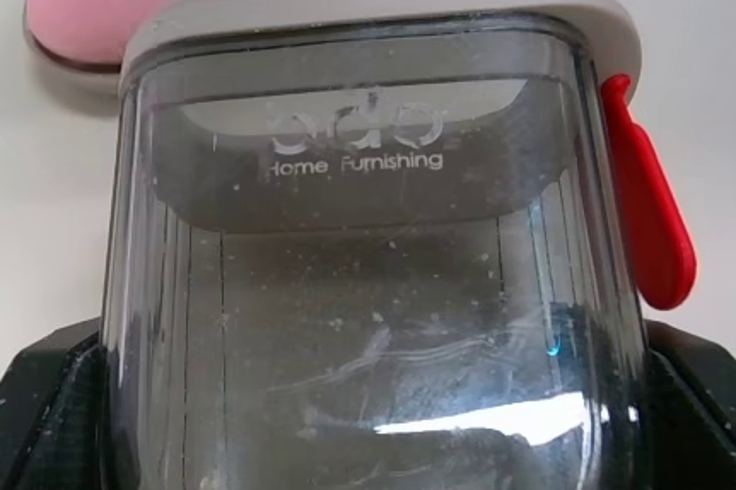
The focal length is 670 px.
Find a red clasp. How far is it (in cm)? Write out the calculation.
Pixel: (649, 209)
Endpoints: (609, 79), (677, 306)
Span in the image = √((677 − 609)² + (306 − 79)²) = 237 px
Actual span ≈ 3.3 cm
Distance from the camera = focal length × actual span ÷ span in the image = 670 × 3.3 ÷ 237 = 9.3 cm
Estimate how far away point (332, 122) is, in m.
0.086
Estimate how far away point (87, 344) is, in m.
0.085
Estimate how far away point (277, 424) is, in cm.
7.7
